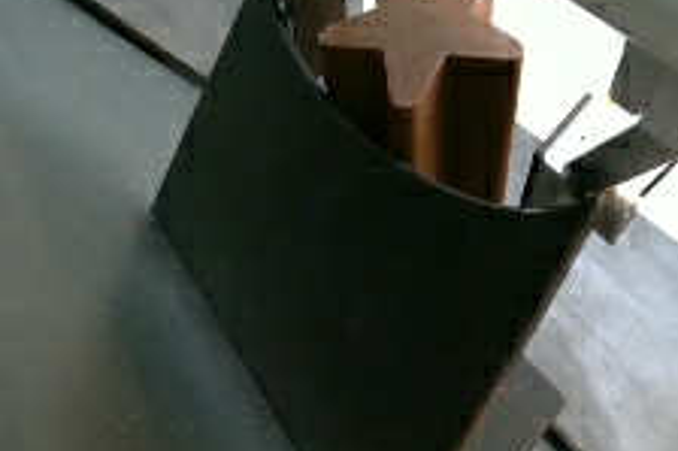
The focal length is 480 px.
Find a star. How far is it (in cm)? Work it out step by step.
Location: (425, 74)
Edge pixels: (325, 63), (517, 87)
Apparent span = sqrt((517 - 325)**2 + (87 - 63)**2) = 193 px
Physical span ~ 5.1 cm
Depth = focal length * physical span / apparent span = 480 * 5.1 / 193 = 12.7 cm
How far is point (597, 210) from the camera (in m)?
0.09
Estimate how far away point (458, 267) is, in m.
0.10
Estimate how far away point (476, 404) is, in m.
0.10
